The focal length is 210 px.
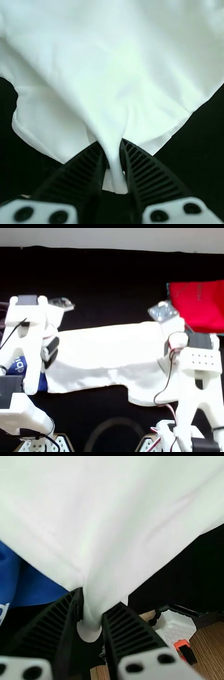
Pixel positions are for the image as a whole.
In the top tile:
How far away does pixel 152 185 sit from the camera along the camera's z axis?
9.0 centimetres

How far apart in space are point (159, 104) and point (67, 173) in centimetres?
10.1

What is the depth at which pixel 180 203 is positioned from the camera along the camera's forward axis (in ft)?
0.253

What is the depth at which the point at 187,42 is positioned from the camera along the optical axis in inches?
6.59

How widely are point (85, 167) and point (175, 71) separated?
0.364ft

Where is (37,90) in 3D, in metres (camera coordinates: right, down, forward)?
(-0.060, -0.017, 0.174)

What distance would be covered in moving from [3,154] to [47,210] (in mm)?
156

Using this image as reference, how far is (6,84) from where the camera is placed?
0.184 metres

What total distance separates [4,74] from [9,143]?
0.218 feet

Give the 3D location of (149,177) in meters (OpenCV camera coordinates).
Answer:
(0.017, 0.029, 0.095)

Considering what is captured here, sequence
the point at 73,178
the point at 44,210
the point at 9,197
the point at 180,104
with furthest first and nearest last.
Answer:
1. the point at 9,197
2. the point at 180,104
3. the point at 73,178
4. the point at 44,210

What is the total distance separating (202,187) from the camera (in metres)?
0.218

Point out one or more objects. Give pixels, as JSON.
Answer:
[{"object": "white shirt", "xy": [116, 65]}]

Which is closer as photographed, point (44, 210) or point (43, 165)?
point (44, 210)

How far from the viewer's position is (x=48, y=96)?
17.3 centimetres

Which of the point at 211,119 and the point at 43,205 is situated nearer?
the point at 43,205

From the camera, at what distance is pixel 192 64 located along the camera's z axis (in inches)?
6.72

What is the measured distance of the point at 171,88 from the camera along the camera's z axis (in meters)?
0.172
